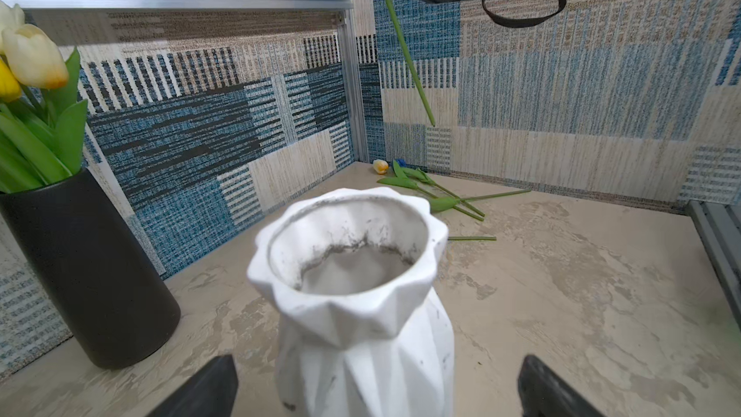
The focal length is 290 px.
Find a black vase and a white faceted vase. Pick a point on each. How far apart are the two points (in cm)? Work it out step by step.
Black vase: at (113, 299), depth ≈ 32.5 cm
White faceted vase: at (342, 268), depth ≈ 14.2 cm
Difference across the image ≈ 28.2 cm
Depth difference = 32.5 − 14.2 = 18.3 cm
Total distance = √(difference across the image² + depth difference²) = √(28.2² + 18.3²) = 33.6 cm
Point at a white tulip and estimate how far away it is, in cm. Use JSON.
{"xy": [35, 59], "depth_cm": 23.9}
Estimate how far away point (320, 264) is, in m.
0.135
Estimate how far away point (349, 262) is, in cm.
14.2
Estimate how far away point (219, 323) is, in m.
0.399
